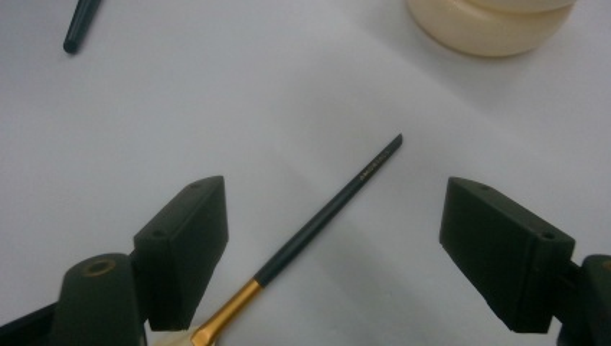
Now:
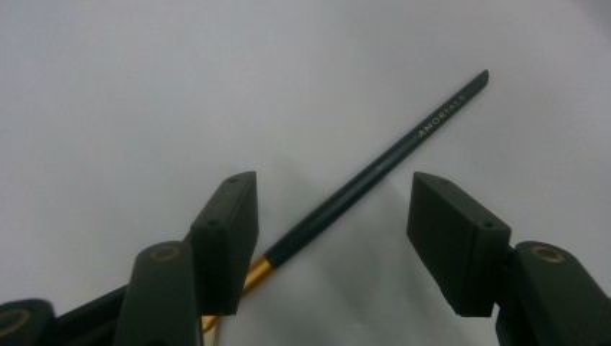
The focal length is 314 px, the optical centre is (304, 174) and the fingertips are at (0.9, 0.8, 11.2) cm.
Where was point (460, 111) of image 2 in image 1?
[387, 161]
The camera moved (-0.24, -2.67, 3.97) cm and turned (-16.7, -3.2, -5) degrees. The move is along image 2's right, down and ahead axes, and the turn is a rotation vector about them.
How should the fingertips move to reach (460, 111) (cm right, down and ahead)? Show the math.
In image 1: (387, 161)
Lens distortion: small
With the camera's turn undone = (387, 161) rotated by (16.7, 3.2, 5) degrees = (416, 73)
Shift in x = 416 - 460 = -44 px
Pixels from centre = 416 - 304 = 112 px
Depth = (focal length * move right - pixels from centre * move ahead) / shift = (314 * (-0.24) - 112 * 3.97) / (-44) = (-75.36 - 444.64) / (-44) = -520 / (-44) = 11.8 cm
Right of the camera = (x - centre x) * depth / focal length = (460 - 304) * 11.8 / 314 = 5.9 cm
Down from the camera = (y - centre y) * depth / focal length = (111 - 174) * 11.8 / 314 = -2.4 cm
Offset = (right, down, depth) - fingertips = (5.9, -2.4, 11.8) - (0.9, 0.8, 11.2) = (5.0, -3.2, 0.6) cm
Between the fingers? no
